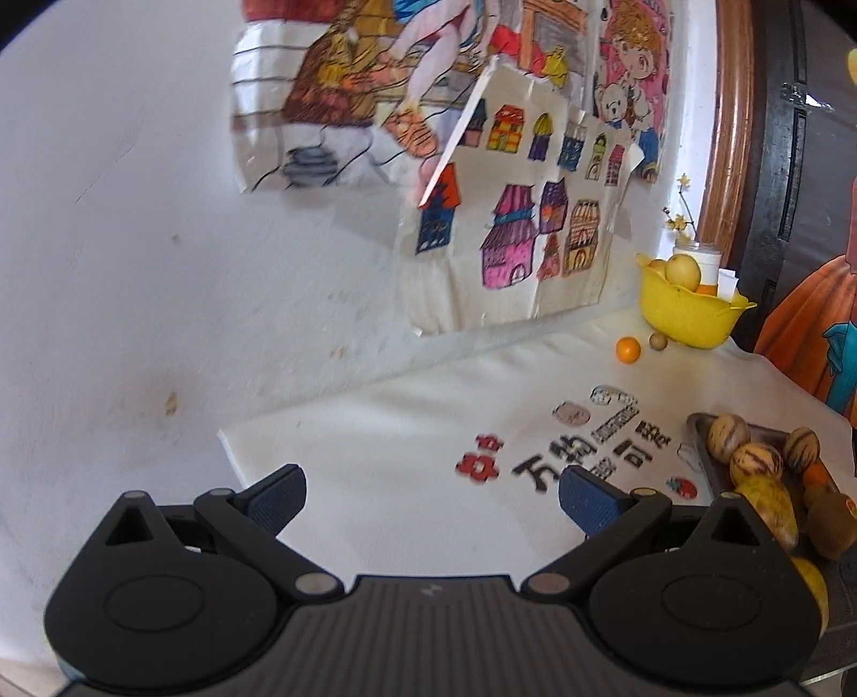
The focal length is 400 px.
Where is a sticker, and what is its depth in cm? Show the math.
Location: (572, 415)
Edges: (556, 407), (587, 422)
Size in the image = √((587 - 556)² + (422 - 407)²) = 34 px
Actual size ≈ 3.3 cm
Depth = focal length · actual size / size in the image = 400 · 3.3 / 34 = 38.8 cm
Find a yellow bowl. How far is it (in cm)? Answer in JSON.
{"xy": [694, 320], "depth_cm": 49.4}
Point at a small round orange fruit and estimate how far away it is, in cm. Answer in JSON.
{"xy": [629, 349], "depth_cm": 45.7}
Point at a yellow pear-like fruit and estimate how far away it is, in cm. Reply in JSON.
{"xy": [683, 269], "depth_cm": 46.3}
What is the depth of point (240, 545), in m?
0.069
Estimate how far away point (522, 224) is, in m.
0.393
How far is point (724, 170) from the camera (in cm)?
49.5
